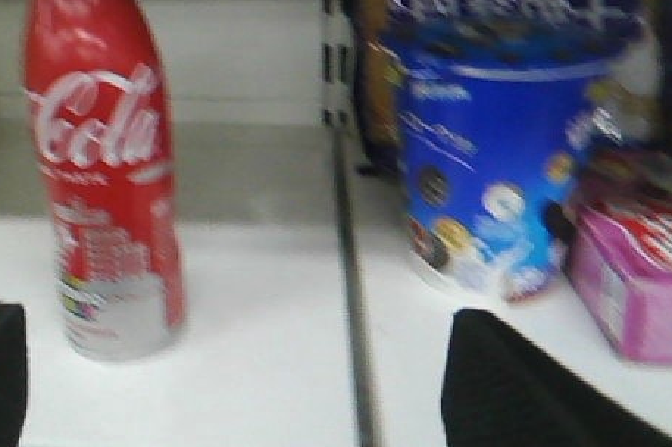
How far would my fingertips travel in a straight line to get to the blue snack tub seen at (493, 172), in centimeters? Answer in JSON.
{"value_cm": 20.6}
